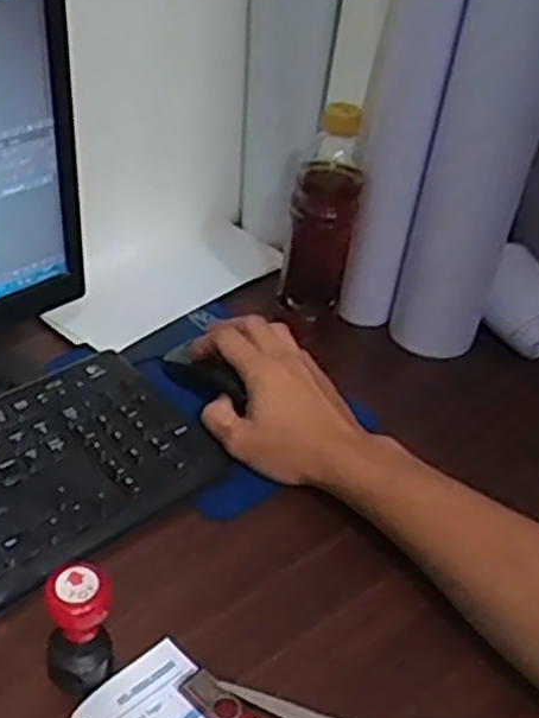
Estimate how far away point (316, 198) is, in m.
0.694
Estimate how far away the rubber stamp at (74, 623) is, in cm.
46.8
